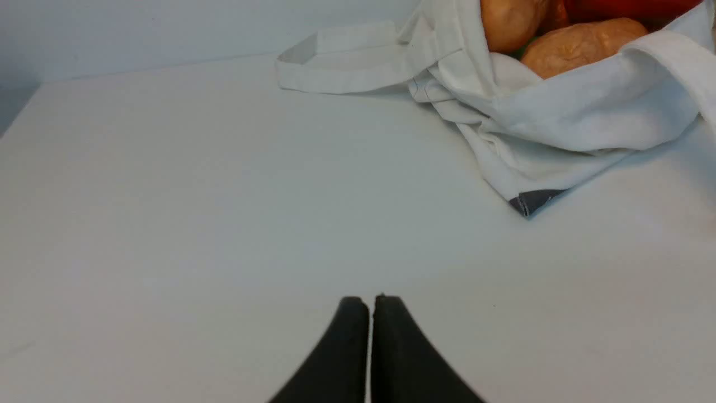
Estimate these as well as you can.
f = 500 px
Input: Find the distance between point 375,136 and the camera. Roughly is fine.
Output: 42 cm
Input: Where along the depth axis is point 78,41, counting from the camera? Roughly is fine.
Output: 52 cm
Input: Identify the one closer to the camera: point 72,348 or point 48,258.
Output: point 72,348
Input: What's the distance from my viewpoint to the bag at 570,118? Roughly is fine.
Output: 33 cm
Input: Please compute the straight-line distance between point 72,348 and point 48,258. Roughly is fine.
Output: 9 cm
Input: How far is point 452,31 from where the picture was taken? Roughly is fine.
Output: 36 cm
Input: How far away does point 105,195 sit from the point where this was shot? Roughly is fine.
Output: 39 cm
